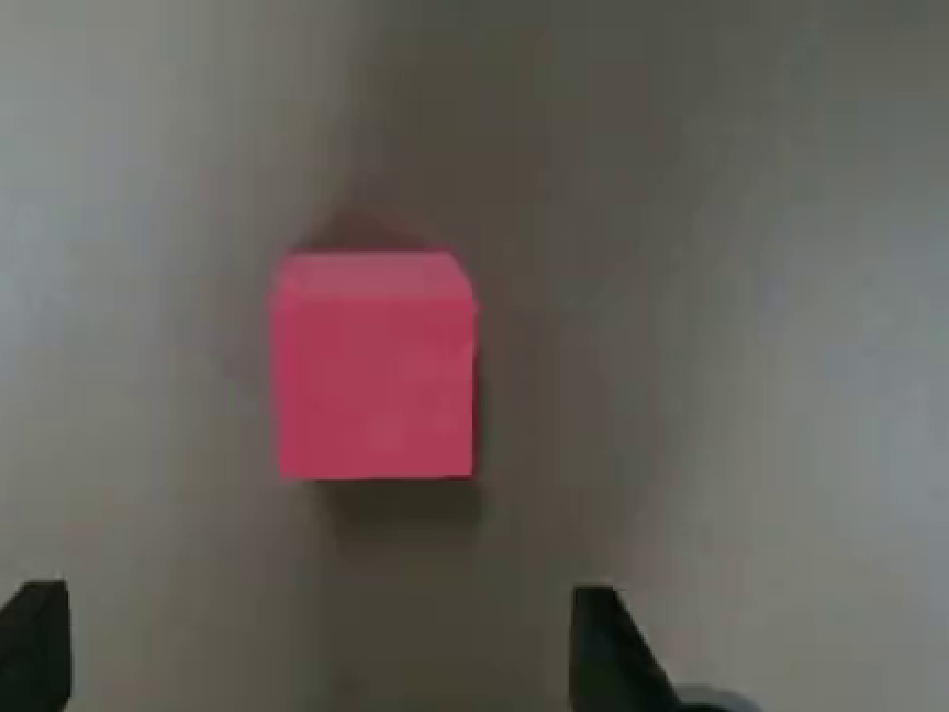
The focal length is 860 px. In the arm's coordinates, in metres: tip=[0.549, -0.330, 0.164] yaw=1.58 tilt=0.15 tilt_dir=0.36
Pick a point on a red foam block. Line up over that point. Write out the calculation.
Red foam block: pixel (372, 365)
Where the gripper would land: (330, 403)
Gap right in the image ≈ 0.013 m
Gap up in the image ≈ 0.011 m
Image right, in the arm's axes = (cos(yaw), sin(yaw)) = (cos(1.58), sin(1.58)) = (-0.009, 1.000)
Image up, in the arm's axes = (-sin(yaw), cos(yaw)) = (-1.000, -0.009)
Move = gap right · image right + gap up · image up = 0.013 · (-0.009, 1.000) + 0.011 · (-1.000, -0.009) = (-0.011, 0.013) m
Target = tip + move = (0.549, -0.330) + (-0.011, 0.013) = (0.538, -0.317) m
Length of the move = √((-0.011)² + 0.013²) = 0.017 m
Already lined up (within 0.02 m)? 0.017 < 0.02, so yes
